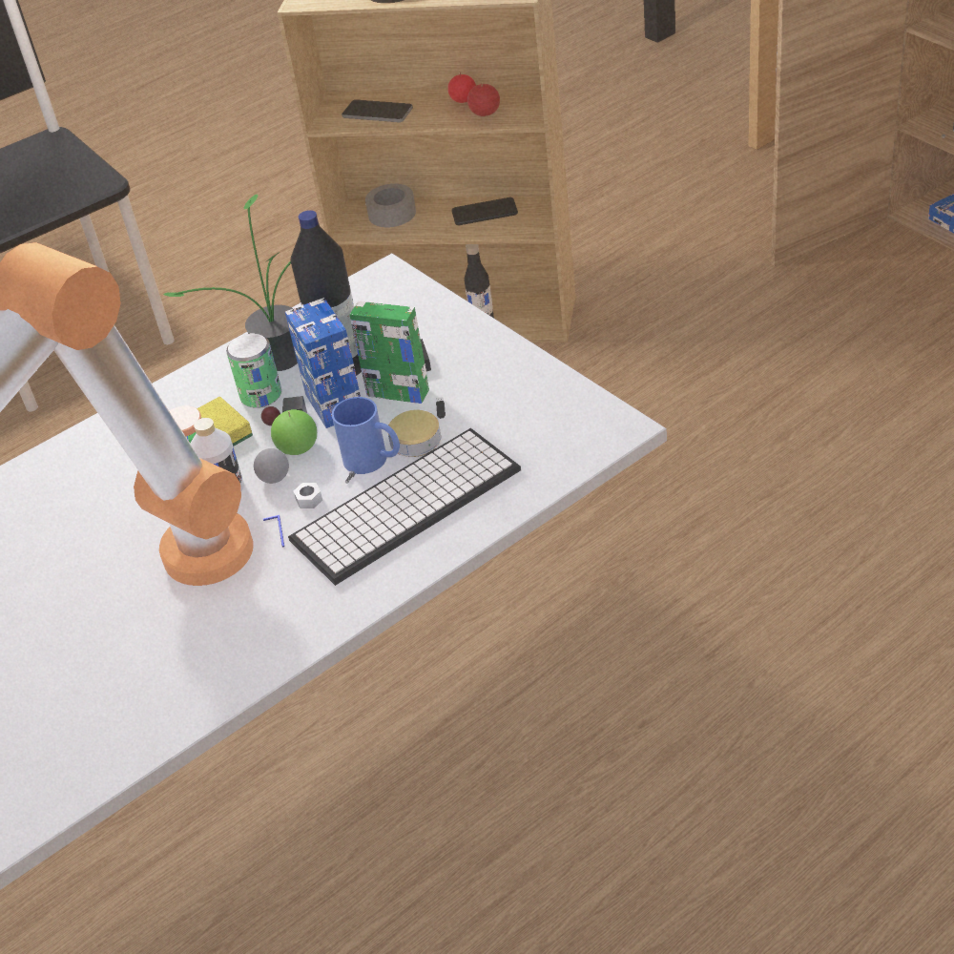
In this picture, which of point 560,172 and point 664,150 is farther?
point 664,150

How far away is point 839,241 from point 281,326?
1.755 m

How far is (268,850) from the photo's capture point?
2.537 m

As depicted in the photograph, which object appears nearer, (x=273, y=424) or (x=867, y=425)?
(x=273, y=424)

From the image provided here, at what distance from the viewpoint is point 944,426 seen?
10.281 ft

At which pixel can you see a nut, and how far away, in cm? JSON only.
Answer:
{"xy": [305, 499], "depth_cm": 227.1}

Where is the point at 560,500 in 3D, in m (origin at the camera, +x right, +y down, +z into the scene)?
(0.129, 0.036, 2.239)

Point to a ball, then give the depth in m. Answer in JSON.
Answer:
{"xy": [269, 415], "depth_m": 2.423}

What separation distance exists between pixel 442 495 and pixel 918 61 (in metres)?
1.947

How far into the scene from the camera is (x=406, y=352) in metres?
2.373

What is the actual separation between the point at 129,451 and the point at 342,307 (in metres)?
0.548

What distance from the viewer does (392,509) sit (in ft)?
7.337

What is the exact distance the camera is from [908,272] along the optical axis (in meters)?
3.553

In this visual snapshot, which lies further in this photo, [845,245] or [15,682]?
[845,245]

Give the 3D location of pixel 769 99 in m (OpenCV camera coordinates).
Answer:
(0.803, -1.036, 3.968)

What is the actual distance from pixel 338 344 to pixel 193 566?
0.433m

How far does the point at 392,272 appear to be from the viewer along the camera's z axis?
274.2 cm

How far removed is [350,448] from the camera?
2.296m

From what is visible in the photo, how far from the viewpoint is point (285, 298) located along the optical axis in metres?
3.775
